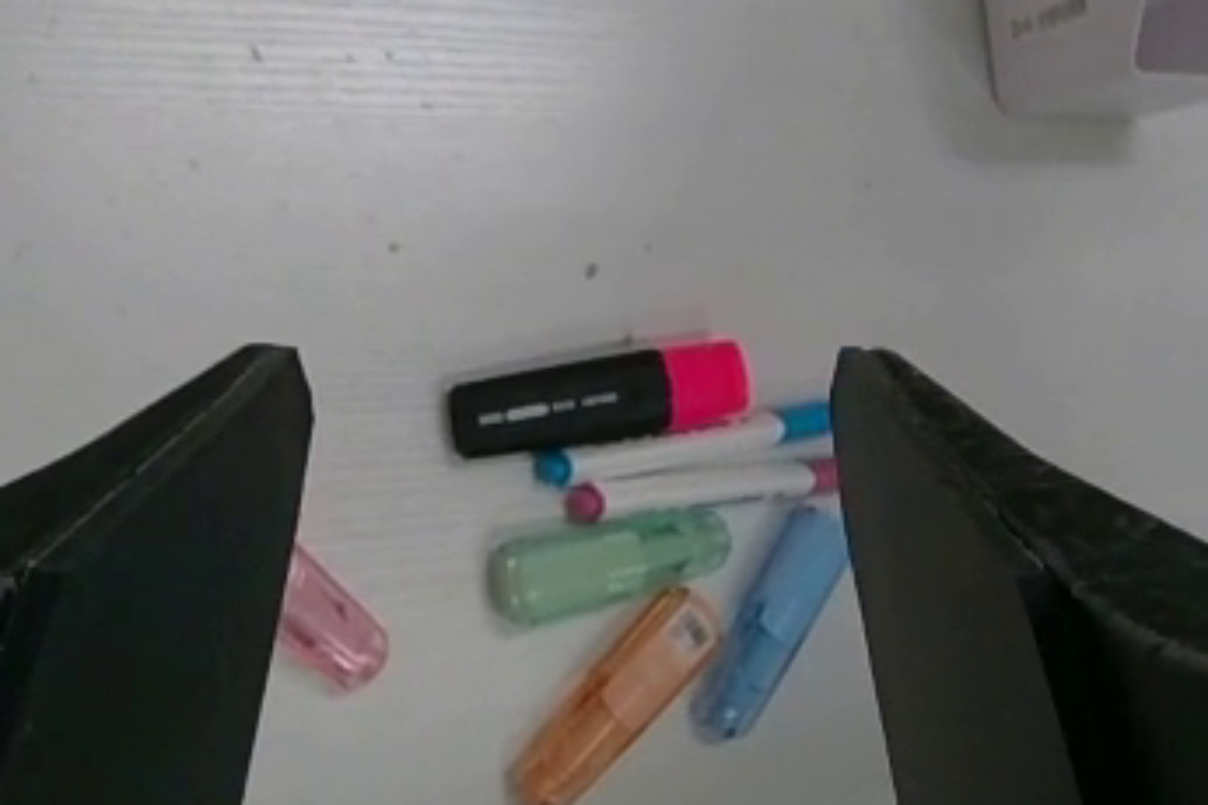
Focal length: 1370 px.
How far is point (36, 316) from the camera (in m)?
0.38
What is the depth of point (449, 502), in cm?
42.8
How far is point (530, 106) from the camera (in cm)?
46.4
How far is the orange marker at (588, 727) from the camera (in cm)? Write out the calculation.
True size ≈ 8.6 cm
Endpoints: (517, 799), (710, 605)
Size in the image = √((710 - 517)² + (799 - 605)²) = 274 px
Depth = focal length × true size / size in the image = 1370 × 8.6 / 274 = 43.0 cm
